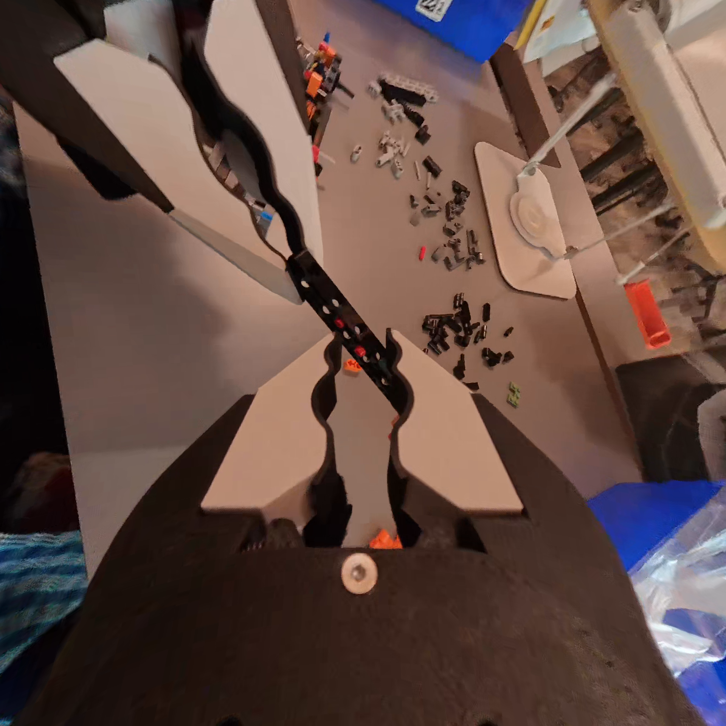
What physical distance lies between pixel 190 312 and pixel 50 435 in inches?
5.47

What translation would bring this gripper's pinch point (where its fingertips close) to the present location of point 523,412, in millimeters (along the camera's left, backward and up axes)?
(-181, -193, -71)

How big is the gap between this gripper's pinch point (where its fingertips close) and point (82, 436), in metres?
0.168

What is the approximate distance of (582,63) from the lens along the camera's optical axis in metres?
2.569

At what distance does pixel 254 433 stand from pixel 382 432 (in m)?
0.189

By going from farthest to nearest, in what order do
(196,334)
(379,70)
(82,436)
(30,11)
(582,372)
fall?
1. (582,372)
2. (379,70)
3. (196,334)
4. (82,436)
5. (30,11)

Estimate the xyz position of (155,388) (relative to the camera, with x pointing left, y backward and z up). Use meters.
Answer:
(0.130, -0.191, -0.016)

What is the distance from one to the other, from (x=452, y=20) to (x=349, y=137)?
11.78 inches

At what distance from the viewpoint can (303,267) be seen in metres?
0.134

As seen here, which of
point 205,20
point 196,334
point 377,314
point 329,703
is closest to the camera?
point 329,703

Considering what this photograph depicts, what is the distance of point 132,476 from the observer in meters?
0.176

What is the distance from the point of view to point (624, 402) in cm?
45.4

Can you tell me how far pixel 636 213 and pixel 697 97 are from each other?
3.701 m

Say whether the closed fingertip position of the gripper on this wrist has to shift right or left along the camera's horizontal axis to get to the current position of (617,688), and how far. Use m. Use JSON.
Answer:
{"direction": "right", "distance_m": 0.032}

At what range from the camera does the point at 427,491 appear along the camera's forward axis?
0.067 metres

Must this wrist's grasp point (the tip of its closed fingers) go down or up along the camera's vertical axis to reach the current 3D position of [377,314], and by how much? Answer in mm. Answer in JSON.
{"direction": "up", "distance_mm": 31}

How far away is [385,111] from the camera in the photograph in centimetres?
35.2

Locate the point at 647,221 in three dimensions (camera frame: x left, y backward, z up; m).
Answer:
(-2.790, -2.982, 1.383)

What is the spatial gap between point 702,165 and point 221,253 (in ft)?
1.303

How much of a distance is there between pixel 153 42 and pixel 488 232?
14.98 inches

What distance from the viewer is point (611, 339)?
18.91 inches

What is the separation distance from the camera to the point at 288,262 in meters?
0.138

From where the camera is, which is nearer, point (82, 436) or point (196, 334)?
point (82, 436)

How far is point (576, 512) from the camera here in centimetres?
6.3

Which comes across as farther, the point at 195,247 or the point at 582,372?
the point at 582,372

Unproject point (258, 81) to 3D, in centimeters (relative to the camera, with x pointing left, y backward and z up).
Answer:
(3.7, -10.8, 10.0)

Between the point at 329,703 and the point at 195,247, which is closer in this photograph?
the point at 329,703
